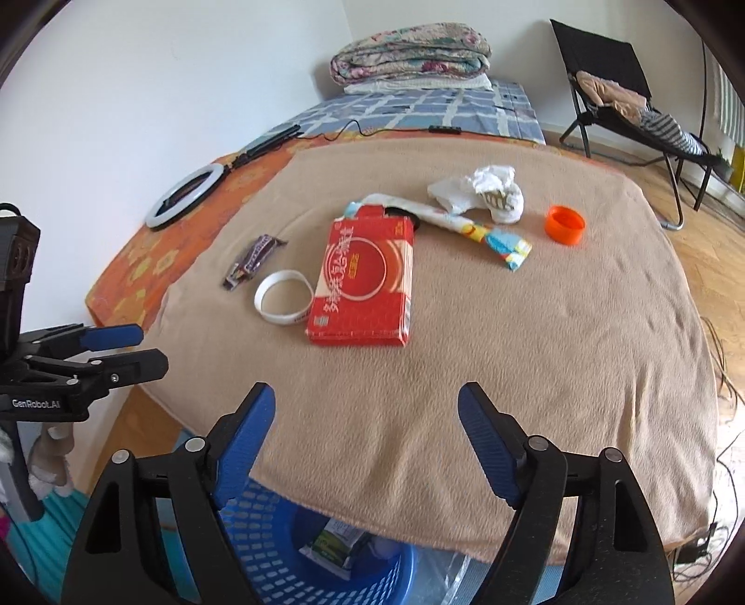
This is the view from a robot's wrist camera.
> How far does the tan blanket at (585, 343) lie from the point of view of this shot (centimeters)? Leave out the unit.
18
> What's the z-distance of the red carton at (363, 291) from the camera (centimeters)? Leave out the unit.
23
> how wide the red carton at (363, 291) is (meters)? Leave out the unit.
0.08
